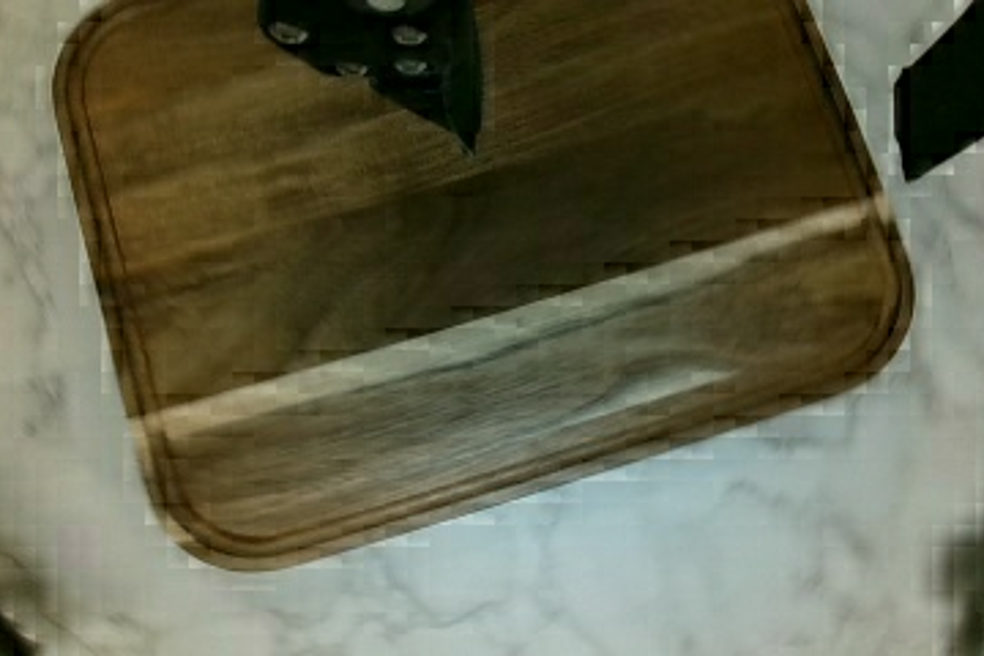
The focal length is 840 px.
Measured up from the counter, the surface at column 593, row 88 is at 1.5 cm.
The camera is 43.0 cm above the counter.
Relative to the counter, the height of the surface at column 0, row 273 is 0.0 cm.
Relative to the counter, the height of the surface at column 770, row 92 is 1.5 cm.
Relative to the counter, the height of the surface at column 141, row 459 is 1.5 cm.
